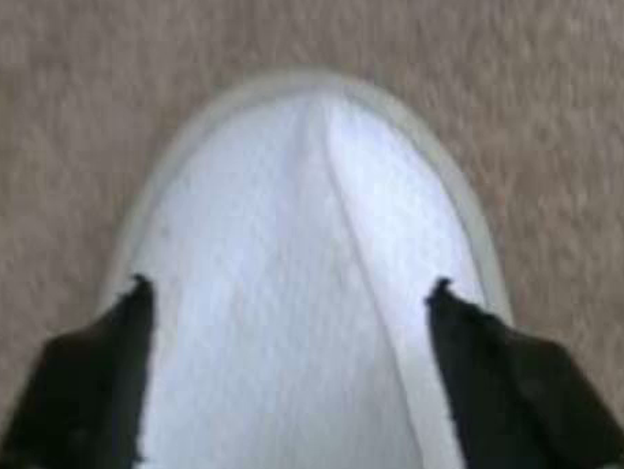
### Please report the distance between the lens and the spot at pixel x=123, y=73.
215 mm

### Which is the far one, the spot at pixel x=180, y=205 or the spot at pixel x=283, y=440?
the spot at pixel x=180, y=205

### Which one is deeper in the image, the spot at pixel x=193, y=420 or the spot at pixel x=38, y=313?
the spot at pixel x=38, y=313

